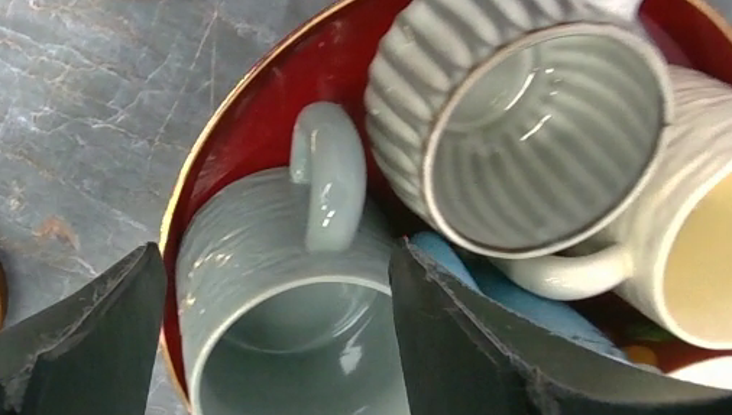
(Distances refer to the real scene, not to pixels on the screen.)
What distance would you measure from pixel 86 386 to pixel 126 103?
0.19 m

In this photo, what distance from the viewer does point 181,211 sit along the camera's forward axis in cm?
26.1

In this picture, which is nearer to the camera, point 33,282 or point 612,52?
point 612,52

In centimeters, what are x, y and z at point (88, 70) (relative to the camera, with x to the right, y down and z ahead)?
(-11.3, -5.6, 24.0)

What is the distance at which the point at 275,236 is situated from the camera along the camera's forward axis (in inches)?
8.83

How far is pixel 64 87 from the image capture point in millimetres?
240

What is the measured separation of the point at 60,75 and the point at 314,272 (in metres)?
0.13

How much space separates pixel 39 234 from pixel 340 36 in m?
0.16

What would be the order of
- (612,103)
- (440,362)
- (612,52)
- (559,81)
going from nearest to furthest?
(440,362) < (612,52) < (612,103) < (559,81)

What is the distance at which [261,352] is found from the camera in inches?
11.95

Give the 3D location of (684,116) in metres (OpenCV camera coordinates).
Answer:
(0.119, -0.035, 0.252)

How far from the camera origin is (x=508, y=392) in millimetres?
75

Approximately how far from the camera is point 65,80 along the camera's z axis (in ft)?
0.79

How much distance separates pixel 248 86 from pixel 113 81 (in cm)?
5.8

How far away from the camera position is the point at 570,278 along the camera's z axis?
24.8 cm

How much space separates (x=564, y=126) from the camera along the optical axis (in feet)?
0.86

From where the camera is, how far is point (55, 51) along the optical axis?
23.4cm

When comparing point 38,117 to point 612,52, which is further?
point 38,117

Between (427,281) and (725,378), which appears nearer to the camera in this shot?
(427,281)

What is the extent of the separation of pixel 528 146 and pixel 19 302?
0.24m

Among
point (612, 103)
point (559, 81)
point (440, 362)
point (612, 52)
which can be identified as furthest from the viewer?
point (559, 81)

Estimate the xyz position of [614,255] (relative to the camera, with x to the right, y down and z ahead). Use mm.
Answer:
(92, 18, 250)
